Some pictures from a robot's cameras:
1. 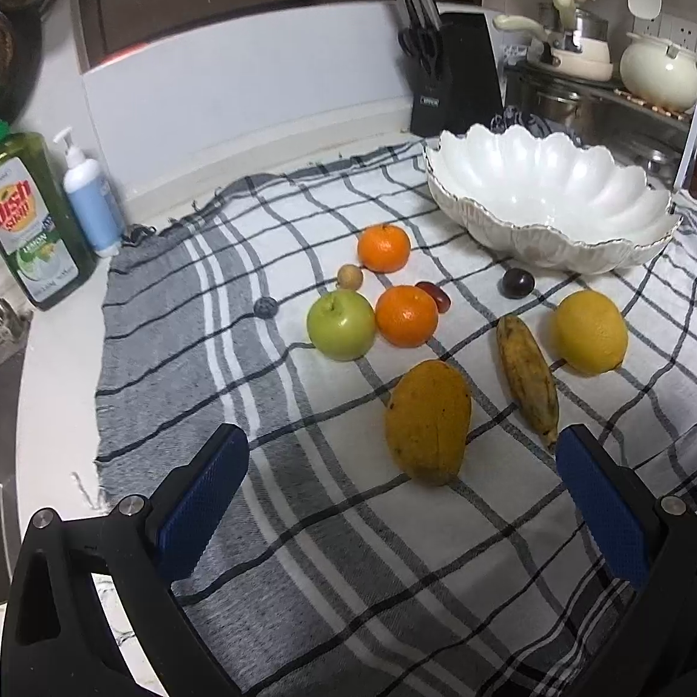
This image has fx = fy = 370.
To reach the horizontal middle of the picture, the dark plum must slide left.
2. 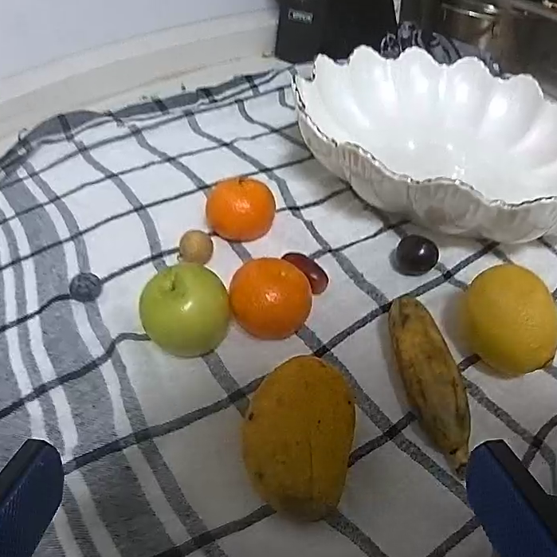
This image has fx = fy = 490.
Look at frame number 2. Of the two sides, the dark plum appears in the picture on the right.
